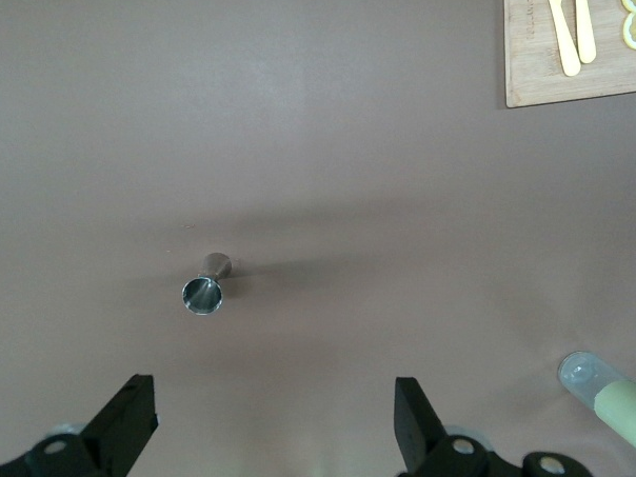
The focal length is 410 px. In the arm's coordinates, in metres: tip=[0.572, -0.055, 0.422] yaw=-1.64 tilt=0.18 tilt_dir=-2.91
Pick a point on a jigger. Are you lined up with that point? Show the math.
Jigger: at (201, 293)
Spot straight below the gripper: (278, 196)
Error right in the picture ≈ -0.098 m
Error up in the picture ≈ -0.101 m
Picture right, in the arm's axes = (cos(yaw), sin(yaw)) = (cos(-1.64), sin(-1.64)) = (-0.069, -0.998)
Picture up, in the arm's axes = (-sin(yaw), cos(yaw)) = (0.998, -0.069)
Move = error right · picture right + error up · picture up = -0.098 · (-0.069, -0.998) + (-0.101) · (0.998, -0.069) = (-0.094, 0.105) m
Target = tip + move = (0.572, -0.055) + (-0.094, 0.105) = (0.478, 0.050) m
Length of the move = √((-0.094)² + 0.105²) = 0.141 m
Lined up (within 0.02 m)? 0.141 ≥ 0.02, so no
